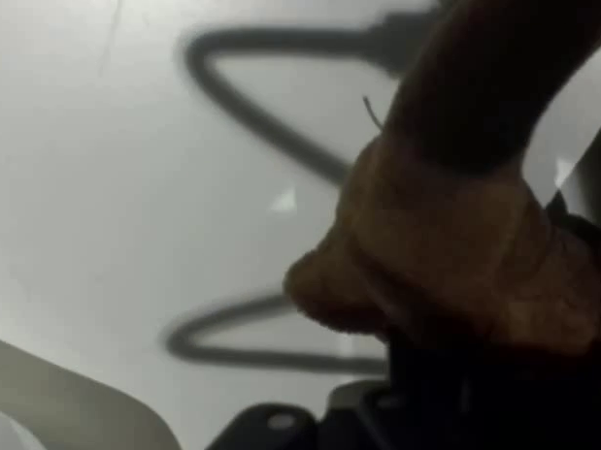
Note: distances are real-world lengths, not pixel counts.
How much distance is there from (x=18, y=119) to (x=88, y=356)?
0.066m

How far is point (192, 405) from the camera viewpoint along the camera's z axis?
20.7 centimetres

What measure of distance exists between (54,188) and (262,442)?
0.352 ft

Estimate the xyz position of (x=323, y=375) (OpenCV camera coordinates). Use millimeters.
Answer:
(7, 43, 200)

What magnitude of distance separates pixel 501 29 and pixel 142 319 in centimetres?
12.9

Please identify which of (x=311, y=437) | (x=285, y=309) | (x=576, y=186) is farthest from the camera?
(x=285, y=309)

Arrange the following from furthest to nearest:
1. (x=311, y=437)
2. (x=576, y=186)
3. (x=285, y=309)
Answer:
(x=285, y=309) > (x=576, y=186) > (x=311, y=437)

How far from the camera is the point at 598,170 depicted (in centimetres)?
17.1

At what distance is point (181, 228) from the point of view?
0.627 ft

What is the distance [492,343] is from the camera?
12.9 centimetres

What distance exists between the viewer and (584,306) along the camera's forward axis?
0.420ft

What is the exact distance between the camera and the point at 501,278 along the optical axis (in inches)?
4.98

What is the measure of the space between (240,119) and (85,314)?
7.0 centimetres

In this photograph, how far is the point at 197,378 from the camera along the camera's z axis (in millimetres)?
204

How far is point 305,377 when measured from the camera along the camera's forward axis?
0.201 metres

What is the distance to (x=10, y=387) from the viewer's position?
21.2 centimetres

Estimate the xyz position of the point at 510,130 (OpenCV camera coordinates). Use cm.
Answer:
(3.6, -1.6, 12.1)

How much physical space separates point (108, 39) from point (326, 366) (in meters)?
0.100

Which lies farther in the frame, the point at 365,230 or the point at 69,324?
the point at 69,324

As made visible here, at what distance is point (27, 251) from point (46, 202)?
0.015 metres

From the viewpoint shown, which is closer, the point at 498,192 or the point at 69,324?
the point at 498,192

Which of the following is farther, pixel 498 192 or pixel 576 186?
pixel 576 186

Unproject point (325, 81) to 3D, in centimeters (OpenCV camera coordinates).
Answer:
(0.7, -3.4, 17.5)
